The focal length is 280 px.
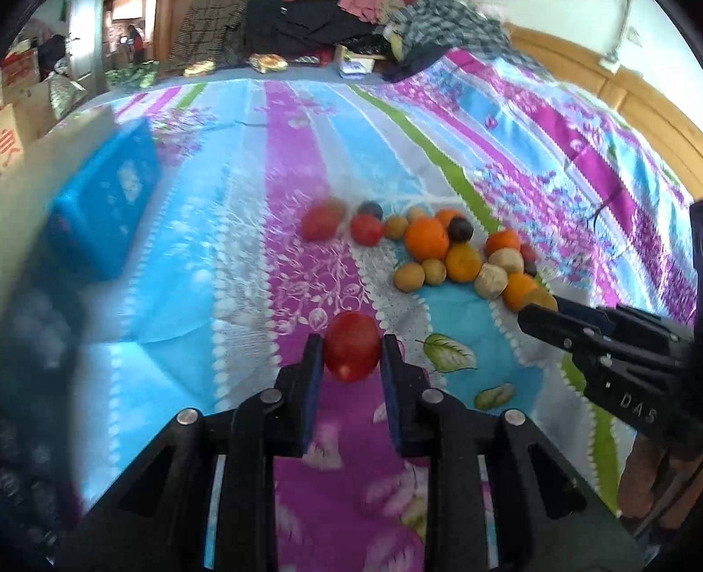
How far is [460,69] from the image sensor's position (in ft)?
1.964

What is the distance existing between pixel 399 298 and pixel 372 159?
0.767 feet

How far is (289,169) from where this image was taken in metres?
0.299

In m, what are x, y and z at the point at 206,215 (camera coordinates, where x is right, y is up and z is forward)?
(-0.135, 0.065, 0.224)

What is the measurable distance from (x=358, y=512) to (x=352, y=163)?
1.187 feet

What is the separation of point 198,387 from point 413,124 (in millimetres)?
571

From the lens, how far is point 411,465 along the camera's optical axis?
0.425 feet

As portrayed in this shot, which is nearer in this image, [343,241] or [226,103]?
[343,241]

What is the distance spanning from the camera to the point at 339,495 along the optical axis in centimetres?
11.7

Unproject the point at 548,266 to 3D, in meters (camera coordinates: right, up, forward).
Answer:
(0.251, 0.023, 0.281)

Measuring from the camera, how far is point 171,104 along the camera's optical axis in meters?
0.426

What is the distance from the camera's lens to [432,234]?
0.226 meters

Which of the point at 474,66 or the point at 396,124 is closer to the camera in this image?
the point at 396,124

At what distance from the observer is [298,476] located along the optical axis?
119 mm

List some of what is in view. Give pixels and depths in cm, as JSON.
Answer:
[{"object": "round red tomato", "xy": [351, 346], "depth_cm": 11.0}]

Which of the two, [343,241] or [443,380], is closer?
[443,380]

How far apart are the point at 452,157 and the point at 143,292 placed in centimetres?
47.7

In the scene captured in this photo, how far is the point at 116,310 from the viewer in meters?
0.145
